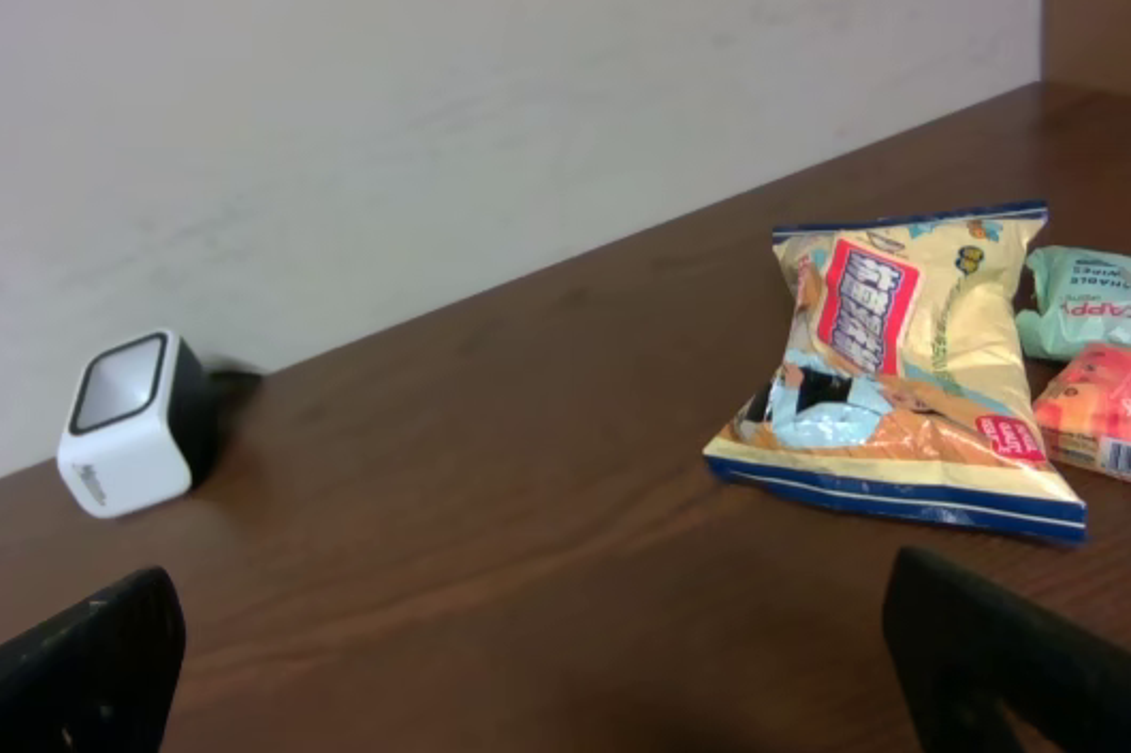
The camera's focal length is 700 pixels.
How far should the jaws open to grab the white scanner? Use a full sentence. The width across the white scanner works out to 4.2 in.
Say the depth of the green packet. Use a full sentence. The estimated depth of the green packet from the camera is 11.7 in.
How long would a straight line from the white scanner at pixel (137, 423) to the green packet at pixel (1127, 303) be? Use a full sentence. Going straight from the white scanner to the green packet covers 21.6 in.
Guess how far the white scanner is from the lens. Use a full sentence. The range from the camera to the white scanner is 18.2 in.
